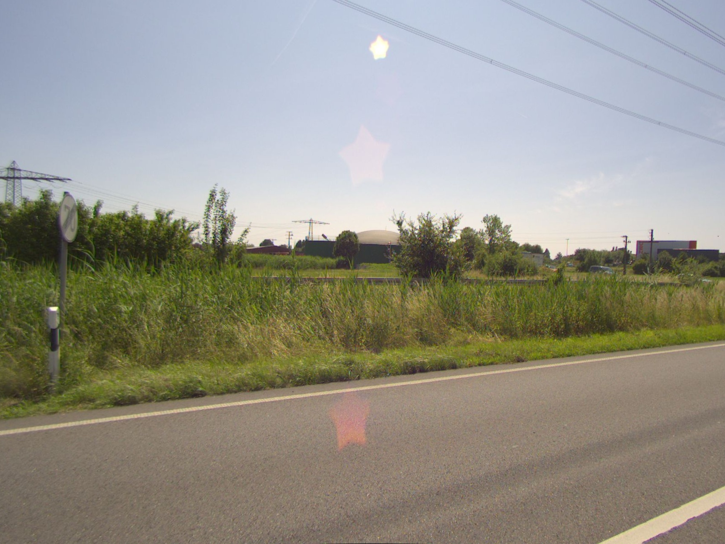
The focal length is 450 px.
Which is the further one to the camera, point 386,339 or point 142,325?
point 386,339

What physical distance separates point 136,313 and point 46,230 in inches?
319

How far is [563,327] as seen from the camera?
11.6 metres

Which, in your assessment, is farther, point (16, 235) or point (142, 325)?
point (16, 235)

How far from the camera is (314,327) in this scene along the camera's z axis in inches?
368

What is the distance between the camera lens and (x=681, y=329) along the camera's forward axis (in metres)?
12.1

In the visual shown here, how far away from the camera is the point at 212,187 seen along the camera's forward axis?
1551 centimetres

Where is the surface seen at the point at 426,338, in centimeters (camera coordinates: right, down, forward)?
(140, 142, 976)

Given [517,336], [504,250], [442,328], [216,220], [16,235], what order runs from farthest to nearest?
[504,250] → [216,220] → [16,235] → [517,336] → [442,328]

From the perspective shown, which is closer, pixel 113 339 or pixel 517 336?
pixel 113 339

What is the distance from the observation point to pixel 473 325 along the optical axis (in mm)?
11073

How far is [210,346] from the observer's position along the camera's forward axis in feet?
25.5

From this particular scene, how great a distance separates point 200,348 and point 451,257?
1469 centimetres

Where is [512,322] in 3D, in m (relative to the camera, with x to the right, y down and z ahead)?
(3.75, 1.21, 11.05)

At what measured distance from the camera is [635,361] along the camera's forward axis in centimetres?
804

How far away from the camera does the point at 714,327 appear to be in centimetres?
1235

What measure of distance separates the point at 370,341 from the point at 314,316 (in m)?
1.30

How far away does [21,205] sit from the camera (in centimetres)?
1330

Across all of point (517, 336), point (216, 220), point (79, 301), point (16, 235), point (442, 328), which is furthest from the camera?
point (216, 220)

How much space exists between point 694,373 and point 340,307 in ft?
20.5

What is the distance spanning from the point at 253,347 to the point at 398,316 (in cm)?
324

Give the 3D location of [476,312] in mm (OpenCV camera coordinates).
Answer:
(3001, 1012, 11662)

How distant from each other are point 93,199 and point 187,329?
28.5 ft
